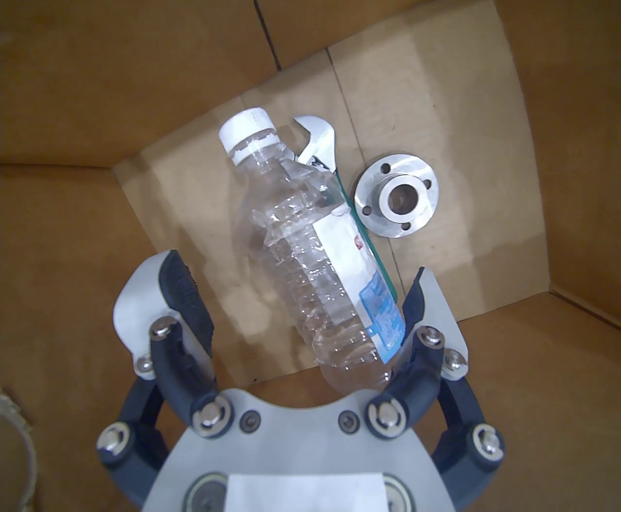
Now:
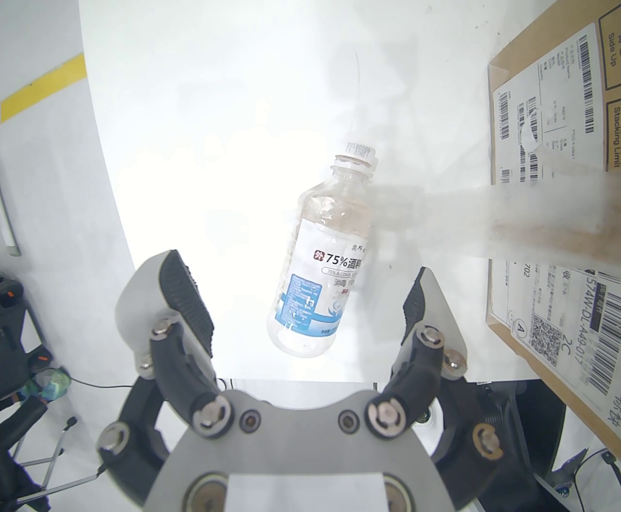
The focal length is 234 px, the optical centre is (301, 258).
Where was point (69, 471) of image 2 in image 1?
out of view
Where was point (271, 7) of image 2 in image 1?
out of view
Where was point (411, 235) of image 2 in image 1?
hidden
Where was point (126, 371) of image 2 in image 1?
hidden
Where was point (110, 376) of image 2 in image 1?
hidden
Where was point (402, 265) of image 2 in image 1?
hidden
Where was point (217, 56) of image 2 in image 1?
out of view
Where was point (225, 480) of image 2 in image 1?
on the gripper
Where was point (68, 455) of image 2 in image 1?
out of view
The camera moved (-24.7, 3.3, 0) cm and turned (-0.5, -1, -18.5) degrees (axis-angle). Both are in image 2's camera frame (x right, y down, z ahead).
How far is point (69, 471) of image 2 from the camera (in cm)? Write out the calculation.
In image 1: out of view, so can't triangulate
Depth by eye ≈ 160.6 cm
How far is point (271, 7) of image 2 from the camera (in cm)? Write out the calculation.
In image 1: out of view, so can't triangulate
Depth by eye ≈ 18.5 cm
